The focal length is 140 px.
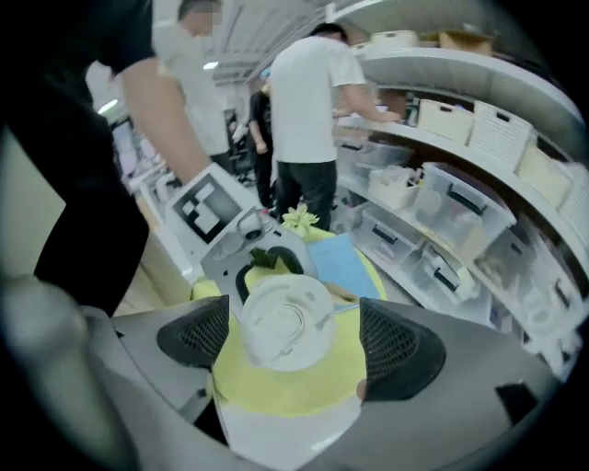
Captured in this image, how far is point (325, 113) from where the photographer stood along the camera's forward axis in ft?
1.60

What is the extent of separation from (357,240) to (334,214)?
0.29m

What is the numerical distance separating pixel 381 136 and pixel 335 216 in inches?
36.52

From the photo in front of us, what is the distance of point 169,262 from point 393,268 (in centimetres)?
118.5

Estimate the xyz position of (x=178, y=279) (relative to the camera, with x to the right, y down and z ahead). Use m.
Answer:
(-0.254, 0.103, 0.246)

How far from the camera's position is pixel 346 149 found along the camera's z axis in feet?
2.83

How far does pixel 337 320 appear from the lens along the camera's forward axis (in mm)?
262

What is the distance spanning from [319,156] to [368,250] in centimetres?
80.7

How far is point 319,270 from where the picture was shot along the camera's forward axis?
0.35 meters

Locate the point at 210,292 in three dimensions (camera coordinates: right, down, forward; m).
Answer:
(-0.212, 0.154, 0.308)

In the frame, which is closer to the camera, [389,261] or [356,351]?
[356,351]

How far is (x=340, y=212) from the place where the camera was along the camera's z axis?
41.95 inches

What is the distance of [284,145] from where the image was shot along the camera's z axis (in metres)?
0.61

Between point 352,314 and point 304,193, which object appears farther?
point 304,193

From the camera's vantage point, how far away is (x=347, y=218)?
3.440ft

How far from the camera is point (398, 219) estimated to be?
79.0cm

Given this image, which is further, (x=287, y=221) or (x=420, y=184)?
(x=420, y=184)
